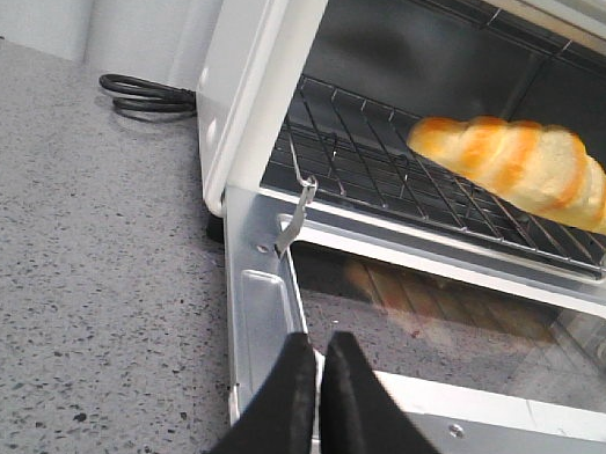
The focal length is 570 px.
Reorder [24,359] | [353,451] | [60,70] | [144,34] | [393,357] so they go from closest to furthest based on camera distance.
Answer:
[353,451]
[24,359]
[393,357]
[60,70]
[144,34]

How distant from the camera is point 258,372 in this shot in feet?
0.65

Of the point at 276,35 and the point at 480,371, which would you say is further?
the point at 480,371

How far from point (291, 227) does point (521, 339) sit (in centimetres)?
18.3

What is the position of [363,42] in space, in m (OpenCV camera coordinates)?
(0.056, -0.172, 0.525)

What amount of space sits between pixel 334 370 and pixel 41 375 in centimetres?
15.7

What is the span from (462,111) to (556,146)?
0.822 ft

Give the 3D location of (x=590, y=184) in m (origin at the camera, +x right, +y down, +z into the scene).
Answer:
(0.172, -0.025, 0.337)

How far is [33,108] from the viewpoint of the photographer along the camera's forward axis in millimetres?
412

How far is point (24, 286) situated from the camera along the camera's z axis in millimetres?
249

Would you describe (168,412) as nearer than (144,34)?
Yes

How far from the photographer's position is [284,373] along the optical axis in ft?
0.30

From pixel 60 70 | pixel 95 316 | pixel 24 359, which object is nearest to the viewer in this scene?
pixel 24 359

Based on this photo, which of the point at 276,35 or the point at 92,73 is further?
the point at 92,73

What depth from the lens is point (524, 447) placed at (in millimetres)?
204

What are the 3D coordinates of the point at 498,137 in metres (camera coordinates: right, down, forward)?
(0.116, -0.053, 0.334)

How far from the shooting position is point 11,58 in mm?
482

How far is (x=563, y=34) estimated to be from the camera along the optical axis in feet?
1.04

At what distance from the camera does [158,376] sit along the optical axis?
0.754 ft

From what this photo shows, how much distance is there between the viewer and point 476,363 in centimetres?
31.8

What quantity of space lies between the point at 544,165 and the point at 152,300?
230 mm

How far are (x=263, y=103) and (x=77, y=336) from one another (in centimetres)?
13.5

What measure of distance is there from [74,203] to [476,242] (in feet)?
0.80
